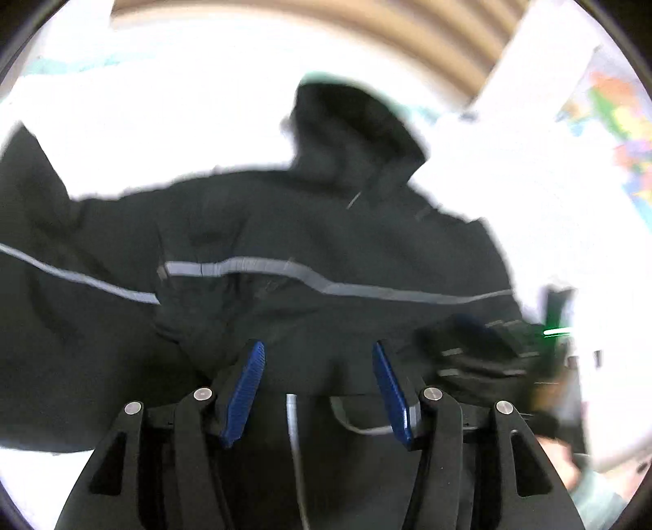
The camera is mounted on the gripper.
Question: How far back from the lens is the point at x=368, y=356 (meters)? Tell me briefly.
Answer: The point at x=368, y=356 appears at a camera distance of 0.19m.

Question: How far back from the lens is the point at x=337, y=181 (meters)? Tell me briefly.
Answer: The point at x=337, y=181 appears at a camera distance of 0.28m.

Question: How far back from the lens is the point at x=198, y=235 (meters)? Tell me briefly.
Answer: The point at x=198, y=235 appears at a camera distance of 0.18m.

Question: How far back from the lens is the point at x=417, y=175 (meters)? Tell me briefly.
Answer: The point at x=417, y=175 appears at a camera distance of 0.49m.

